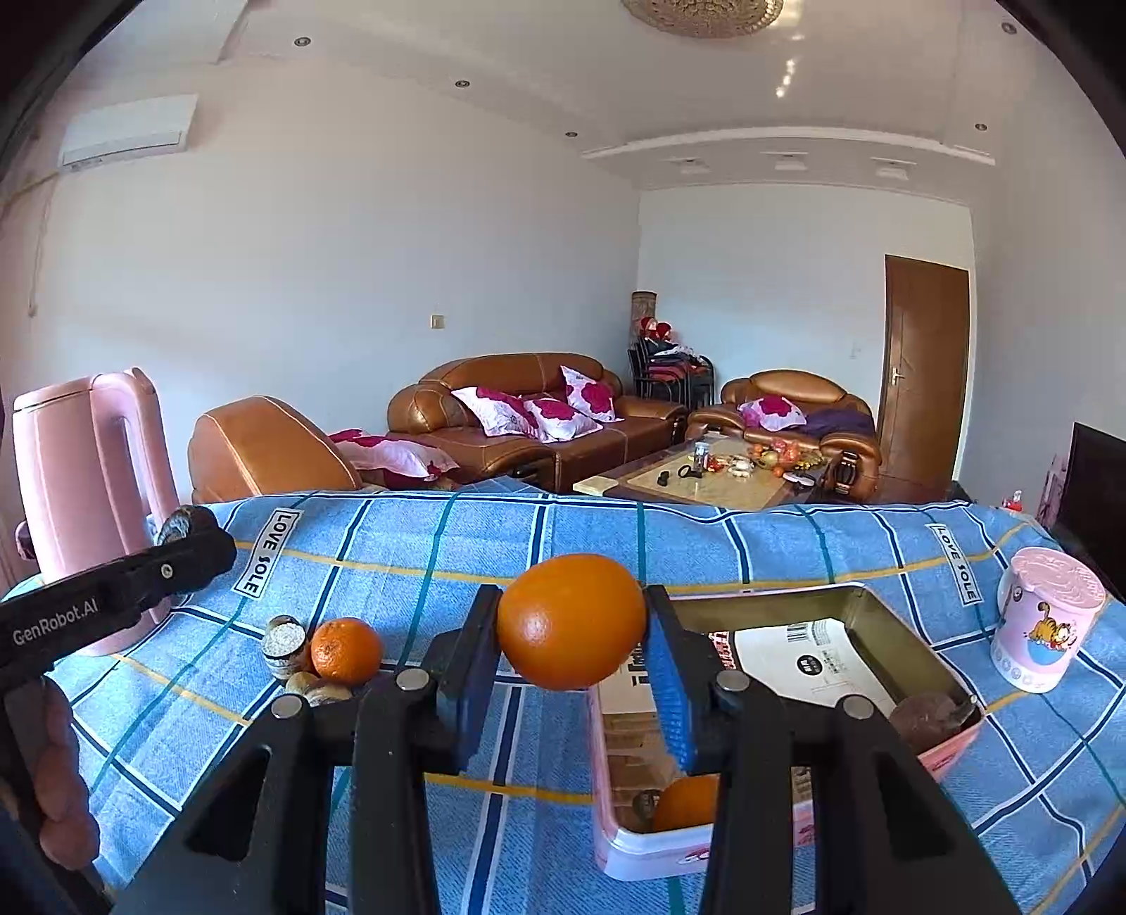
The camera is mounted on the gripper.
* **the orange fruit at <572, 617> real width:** 39 mm
